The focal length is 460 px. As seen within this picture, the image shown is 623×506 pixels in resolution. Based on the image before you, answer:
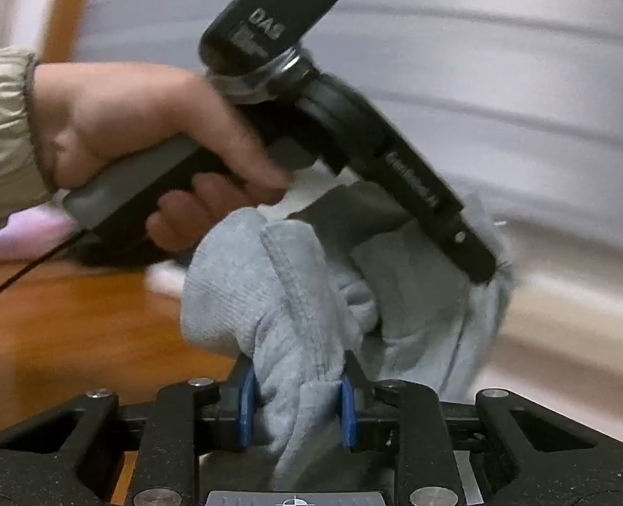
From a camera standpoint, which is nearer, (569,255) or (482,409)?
(482,409)

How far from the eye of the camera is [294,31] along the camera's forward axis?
0.195m

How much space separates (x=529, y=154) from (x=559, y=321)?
0.644 ft

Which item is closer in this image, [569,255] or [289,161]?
[289,161]

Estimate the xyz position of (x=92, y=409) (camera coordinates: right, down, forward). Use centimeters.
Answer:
(-4.1, 3.0, 8.2)

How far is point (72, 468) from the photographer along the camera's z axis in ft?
0.200

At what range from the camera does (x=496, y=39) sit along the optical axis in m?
0.490

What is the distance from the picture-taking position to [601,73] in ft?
1.388

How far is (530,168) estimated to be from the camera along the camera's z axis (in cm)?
48.0

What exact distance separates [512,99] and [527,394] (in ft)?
1.023

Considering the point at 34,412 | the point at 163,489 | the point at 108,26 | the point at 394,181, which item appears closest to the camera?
the point at 163,489

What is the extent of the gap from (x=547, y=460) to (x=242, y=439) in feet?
0.187

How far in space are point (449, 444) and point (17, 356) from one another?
1.491ft

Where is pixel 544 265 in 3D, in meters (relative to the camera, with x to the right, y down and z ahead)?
(0.259, 0.012, 0.497)

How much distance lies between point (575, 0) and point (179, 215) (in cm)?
48.6

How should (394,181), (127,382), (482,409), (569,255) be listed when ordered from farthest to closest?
(569,255) → (127,382) → (394,181) → (482,409)

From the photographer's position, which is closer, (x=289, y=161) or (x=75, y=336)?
(x=289, y=161)

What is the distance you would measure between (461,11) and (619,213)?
293mm

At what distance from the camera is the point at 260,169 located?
216 millimetres

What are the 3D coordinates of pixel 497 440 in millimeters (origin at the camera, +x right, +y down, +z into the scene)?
(33, 32, 76)

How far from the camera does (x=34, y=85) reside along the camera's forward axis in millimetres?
217

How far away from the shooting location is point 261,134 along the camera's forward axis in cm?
21.8

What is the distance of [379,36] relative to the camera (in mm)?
575
